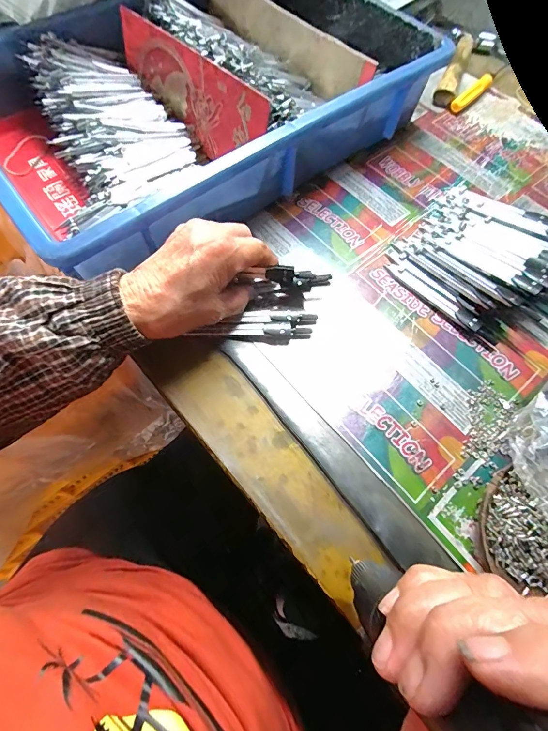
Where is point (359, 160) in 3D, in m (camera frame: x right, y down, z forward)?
(0.095, -0.227, 0.390)

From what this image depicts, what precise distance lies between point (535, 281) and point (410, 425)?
0.162 meters

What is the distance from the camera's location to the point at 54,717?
6.56 inches

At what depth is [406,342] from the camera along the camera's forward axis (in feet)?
0.989

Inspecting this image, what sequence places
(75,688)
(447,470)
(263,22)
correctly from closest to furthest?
1. (75,688)
2. (447,470)
3. (263,22)

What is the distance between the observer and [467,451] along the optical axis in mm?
263

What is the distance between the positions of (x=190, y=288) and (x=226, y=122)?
21.4cm

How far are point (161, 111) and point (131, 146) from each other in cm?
6.4

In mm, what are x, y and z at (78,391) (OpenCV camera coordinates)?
(-133, 18, 239)

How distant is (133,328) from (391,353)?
204 mm

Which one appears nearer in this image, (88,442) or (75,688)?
(75,688)

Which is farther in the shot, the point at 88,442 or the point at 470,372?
the point at 88,442

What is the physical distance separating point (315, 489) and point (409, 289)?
0.198 meters

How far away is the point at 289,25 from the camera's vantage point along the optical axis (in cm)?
35.2

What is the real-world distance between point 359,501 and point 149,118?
1.362ft

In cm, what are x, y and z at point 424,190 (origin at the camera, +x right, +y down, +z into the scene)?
(16.0, -18.6, 37.4)

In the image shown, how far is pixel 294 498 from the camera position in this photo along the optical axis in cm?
24.8

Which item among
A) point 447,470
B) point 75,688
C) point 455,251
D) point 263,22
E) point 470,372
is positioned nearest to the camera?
point 75,688

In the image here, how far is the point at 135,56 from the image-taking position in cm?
37.4

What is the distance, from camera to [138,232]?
25.7cm

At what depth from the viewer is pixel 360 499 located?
0.806 ft

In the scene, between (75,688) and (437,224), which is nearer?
(75,688)

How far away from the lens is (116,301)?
217 millimetres
